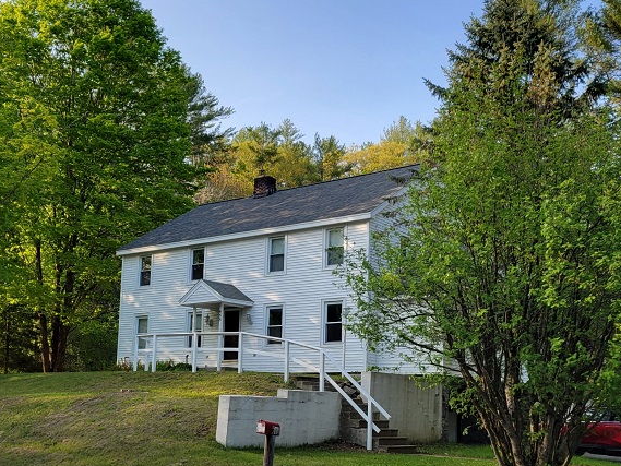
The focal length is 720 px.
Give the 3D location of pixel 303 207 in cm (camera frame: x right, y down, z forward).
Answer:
(-24, -92, 2644)

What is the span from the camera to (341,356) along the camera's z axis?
2328 centimetres

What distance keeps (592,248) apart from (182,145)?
26.2 metres

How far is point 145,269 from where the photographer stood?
29747 millimetres

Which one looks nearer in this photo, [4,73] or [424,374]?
[424,374]

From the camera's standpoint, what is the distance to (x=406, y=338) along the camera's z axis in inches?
490

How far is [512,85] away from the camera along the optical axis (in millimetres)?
13996

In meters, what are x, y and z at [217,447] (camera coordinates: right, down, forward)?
(-1.77, 4.10, 13.80)

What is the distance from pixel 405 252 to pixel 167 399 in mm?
7038

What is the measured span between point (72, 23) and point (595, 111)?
25.0m

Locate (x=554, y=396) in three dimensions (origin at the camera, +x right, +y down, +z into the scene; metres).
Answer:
(3.90, 2.61, 11.53)

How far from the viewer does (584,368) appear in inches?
461

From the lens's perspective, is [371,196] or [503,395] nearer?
[503,395]

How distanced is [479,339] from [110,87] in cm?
2558

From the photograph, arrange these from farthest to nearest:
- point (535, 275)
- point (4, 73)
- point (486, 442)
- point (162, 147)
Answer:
1. point (162, 147)
2. point (4, 73)
3. point (486, 442)
4. point (535, 275)

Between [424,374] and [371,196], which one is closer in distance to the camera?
[424,374]

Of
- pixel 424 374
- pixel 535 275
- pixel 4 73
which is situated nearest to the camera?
pixel 535 275

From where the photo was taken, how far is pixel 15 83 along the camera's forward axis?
2647 centimetres

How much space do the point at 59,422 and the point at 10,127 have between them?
40.5ft

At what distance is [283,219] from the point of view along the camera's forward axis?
25.8 meters

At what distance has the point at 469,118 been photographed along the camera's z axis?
13134mm

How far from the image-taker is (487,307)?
11928 mm

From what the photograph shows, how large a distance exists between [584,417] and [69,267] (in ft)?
80.6
